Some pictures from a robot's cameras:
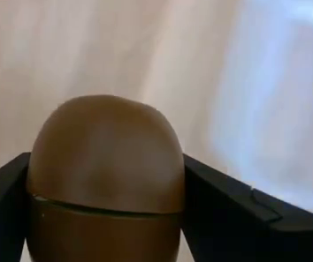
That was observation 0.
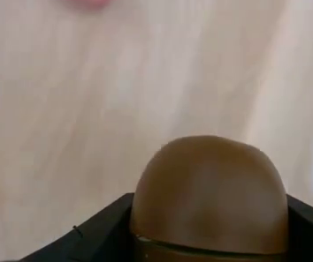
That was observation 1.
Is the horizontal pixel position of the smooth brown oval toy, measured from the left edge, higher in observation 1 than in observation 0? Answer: yes
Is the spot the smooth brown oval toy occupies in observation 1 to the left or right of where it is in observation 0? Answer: right
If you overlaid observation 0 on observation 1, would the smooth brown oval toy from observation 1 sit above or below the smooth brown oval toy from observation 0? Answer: below
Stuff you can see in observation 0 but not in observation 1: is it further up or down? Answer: down
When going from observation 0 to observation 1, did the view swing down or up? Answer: up
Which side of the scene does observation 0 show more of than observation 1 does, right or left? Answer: right
